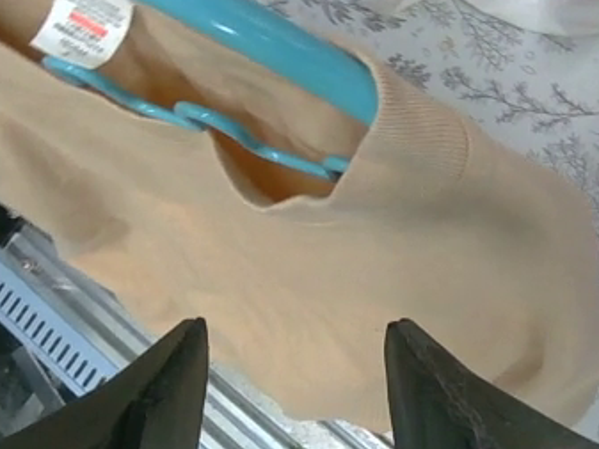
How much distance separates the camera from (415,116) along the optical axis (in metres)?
0.166

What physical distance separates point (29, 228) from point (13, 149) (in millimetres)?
325

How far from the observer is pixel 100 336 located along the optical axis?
56.7 centimetres

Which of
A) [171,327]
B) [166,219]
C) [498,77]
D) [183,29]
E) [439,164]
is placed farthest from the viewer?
[498,77]

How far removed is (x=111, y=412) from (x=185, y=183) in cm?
21.6

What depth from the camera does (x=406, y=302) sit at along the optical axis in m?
0.299

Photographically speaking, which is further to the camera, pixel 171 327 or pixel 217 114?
pixel 171 327

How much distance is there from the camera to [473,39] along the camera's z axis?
52.6cm

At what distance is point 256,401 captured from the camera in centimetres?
52.0

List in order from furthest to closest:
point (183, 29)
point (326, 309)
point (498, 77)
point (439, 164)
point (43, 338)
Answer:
point (43, 338) → point (498, 77) → point (326, 309) → point (183, 29) → point (439, 164)

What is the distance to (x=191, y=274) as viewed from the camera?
1.330ft

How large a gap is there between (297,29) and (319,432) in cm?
40.0

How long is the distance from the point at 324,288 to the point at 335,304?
0.010m

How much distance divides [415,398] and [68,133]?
0.653ft

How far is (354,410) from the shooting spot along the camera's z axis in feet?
1.183

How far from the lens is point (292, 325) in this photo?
37.2 cm

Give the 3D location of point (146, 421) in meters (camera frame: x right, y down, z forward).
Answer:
(-0.020, 0.026, 0.091)

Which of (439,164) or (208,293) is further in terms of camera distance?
(208,293)

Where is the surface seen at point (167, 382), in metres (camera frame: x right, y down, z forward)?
(-0.020, 0.024, 0.106)

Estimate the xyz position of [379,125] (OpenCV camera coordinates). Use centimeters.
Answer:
(1.8, -2.3, 16.0)

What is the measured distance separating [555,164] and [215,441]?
32.1 centimetres

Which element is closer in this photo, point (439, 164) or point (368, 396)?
point (439, 164)

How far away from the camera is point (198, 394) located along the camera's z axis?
13.7 cm
